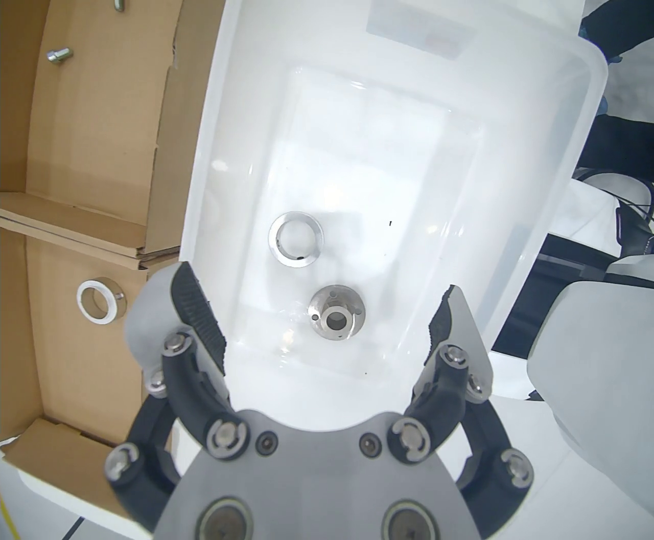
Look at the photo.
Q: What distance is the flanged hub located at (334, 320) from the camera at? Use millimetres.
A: Close to 231 millimetres.
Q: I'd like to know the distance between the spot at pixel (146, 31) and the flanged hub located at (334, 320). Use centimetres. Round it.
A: roughly 31 centimetres
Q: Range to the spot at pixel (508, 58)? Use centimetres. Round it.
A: 19 centimetres.
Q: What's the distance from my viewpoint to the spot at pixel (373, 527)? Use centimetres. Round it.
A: Its depth is about 5 centimetres.
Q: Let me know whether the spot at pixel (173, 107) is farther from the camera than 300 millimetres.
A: no
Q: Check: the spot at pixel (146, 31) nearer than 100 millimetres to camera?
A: no
